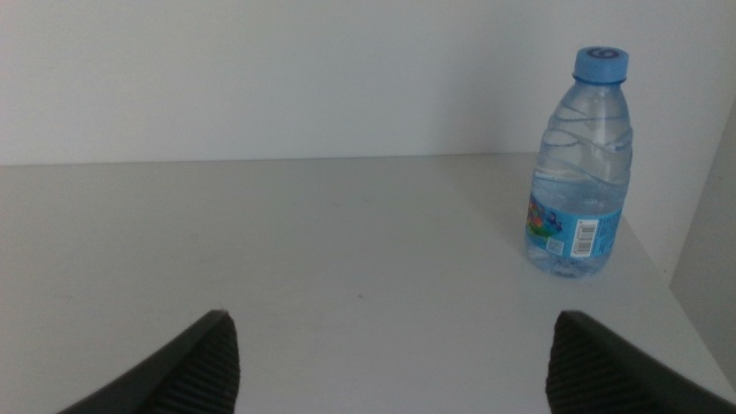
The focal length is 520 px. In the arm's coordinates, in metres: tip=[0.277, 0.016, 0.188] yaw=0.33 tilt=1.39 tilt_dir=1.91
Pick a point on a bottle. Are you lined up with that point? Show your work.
Bottle: at (581, 173)
Spot straight below the gripper: below the image
Gap right in the image ≈ 0.134 m
Gap up in the image ≈ 0.232 m
Image right, in the arm's axes = (cos(yaw), sin(yaw)) = (cos(0.33), sin(0.33)) = (0.946, 0.324)
Image up, in the arm's axes = (-sin(yaw), cos(yaw)) = (-0.324, 0.946)
Move = gap right * image right + gap up * image up = 0.134 * (0.946, 0.324) + 0.232 * (-0.324, 0.946) = (0.052, 0.263) m
New position = tip + move = (0.277, 0.016) + (0.052, 0.263) = (0.329, 0.279) m
Length of the move = sqrt(0.052^2 + 0.263^2) = 0.268 m
Lined up (within 0.02 m)? 0.268 >= 0.02, so no
